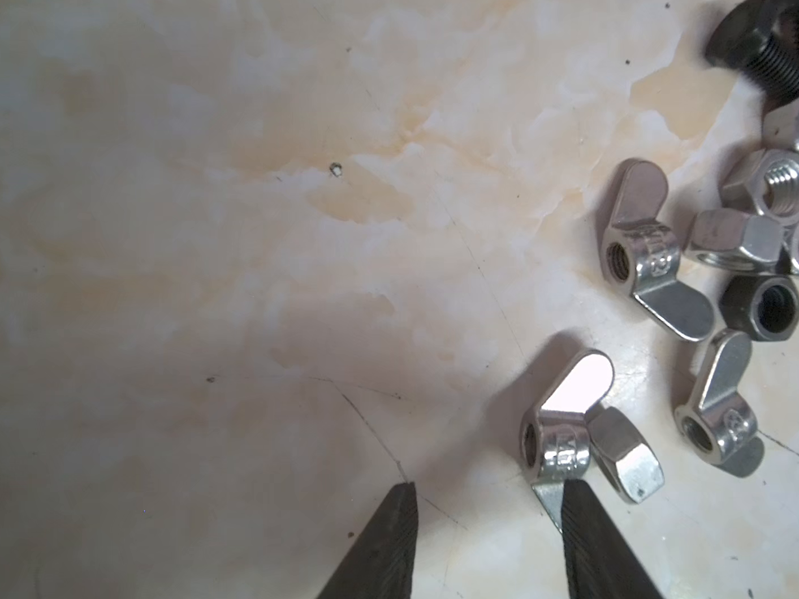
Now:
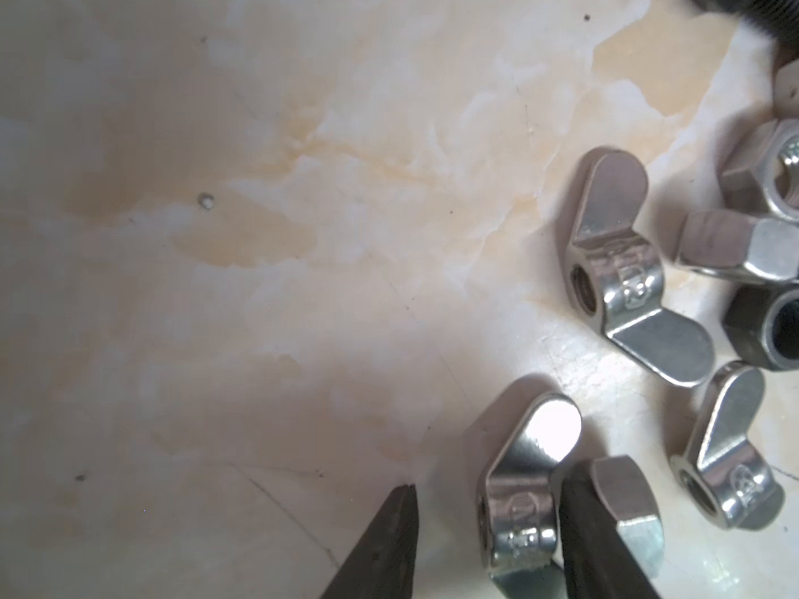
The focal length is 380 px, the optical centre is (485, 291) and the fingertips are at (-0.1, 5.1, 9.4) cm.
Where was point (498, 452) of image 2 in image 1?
[544, 393]
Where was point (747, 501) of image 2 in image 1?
[737, 439]
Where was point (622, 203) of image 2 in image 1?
[649, 199]
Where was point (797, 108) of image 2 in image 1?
[779, 142]
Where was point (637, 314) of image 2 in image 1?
[659, 281]
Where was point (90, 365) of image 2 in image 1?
[231, 288]
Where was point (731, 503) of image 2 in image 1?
[724, 440]
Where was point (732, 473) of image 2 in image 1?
[725, 415]
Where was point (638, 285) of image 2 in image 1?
[661, 259]
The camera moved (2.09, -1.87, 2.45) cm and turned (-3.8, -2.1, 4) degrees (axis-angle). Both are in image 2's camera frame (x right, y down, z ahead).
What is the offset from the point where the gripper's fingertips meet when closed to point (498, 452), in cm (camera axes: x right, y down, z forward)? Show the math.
In image 1: (544, 393)
Lens distortion: small
Without the rotation = (544, 393) rotated by (3.8, 2.1, -4) degrees = (563, 362)
Parallax in y = 362 - 452 = -90 px
Pixels from centre = 362 - 291 = 71 px
Depth = (focal length * move down - pixels from centre * move ahead) / parallax = (380 * (-1.87) - 71 * 2.45) / (-90) = (-710.6 - 173.95) / (-90) = -884.55 / (-90) = 9.8 cm
Right of the camera ~ 0.3 cm
Down from the camera ~ 3.9 cm
Offset = (right, down, depth) - fingertips = (0.3, 3.9, 9.8) - (-0.1, 5.1, 9.4) = (0.4, -1.2, 0.4) cm
Would the fingertips close on that exact spot? maybe
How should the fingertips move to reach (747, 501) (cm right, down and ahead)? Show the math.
In image 1: (737, 439)
Lens distortion: small
Without the rotation = (737, 439) rotated by (3.8, 2.1, -4) degrees = (761, 396)
Parallax in y = 396 - 501 = -105 px
Pixels from centre = 396 - 291 = 105 px
Depth = (focal length * move down - pixels from centre * move ahead) / parallax = (380 * (-1.87) - 105 * 2.45) / (-105) = (-710.6 - 257.25) / (-105) = -967.85 / (-105) = 9.2 cm
Right of the camera ~ 6.4 cm
Down from the camera ~ 4.8 cm
Offset = (right, down, depth) - fingertips = (6.4, 4.8, 9.2) - (-0.1, 5.1, 9.4) = (6.5, -0.3, -0.2) cm
Would the fingertips close on that exact spot? no
